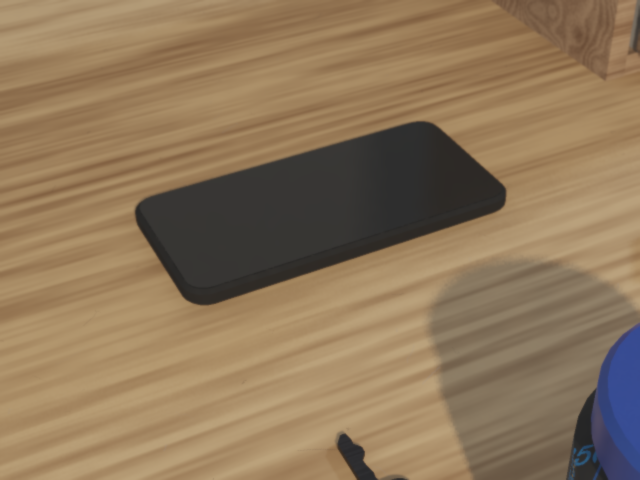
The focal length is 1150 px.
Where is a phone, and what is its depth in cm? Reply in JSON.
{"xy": [314, 210], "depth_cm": 46.0}
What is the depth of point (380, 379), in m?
0.395
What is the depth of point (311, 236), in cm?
44.6
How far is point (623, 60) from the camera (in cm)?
55.3
